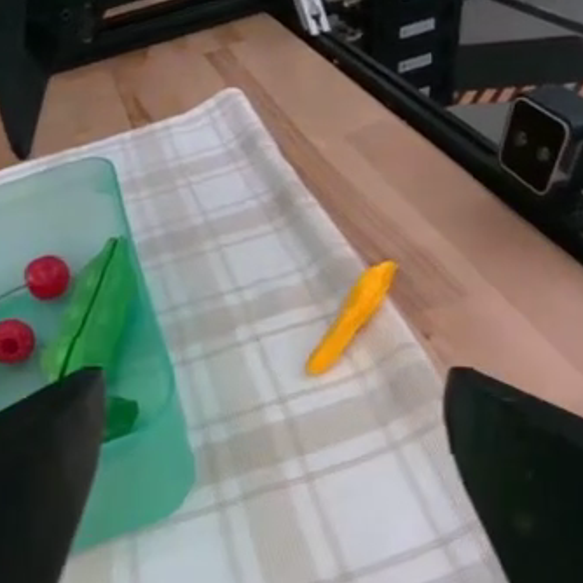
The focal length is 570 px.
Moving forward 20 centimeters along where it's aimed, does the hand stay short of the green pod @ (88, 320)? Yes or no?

No

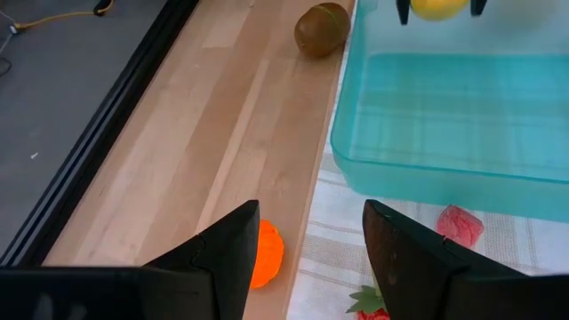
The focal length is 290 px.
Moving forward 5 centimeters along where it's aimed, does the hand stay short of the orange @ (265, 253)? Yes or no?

Yes

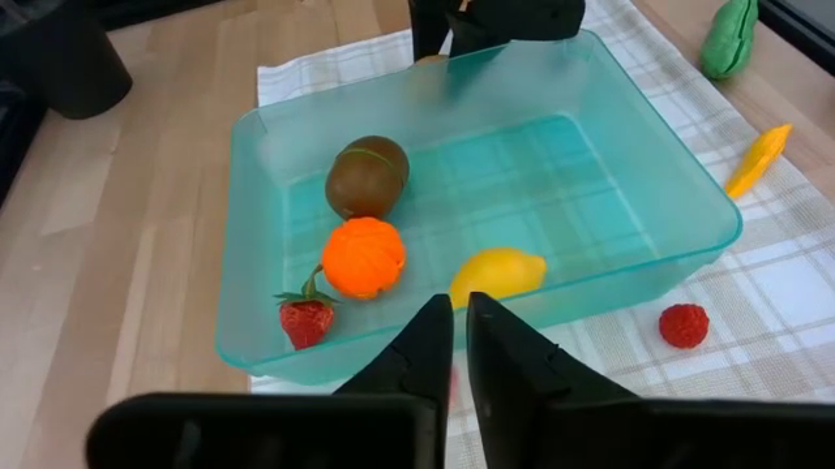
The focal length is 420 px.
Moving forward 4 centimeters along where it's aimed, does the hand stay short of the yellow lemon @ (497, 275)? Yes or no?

Yes

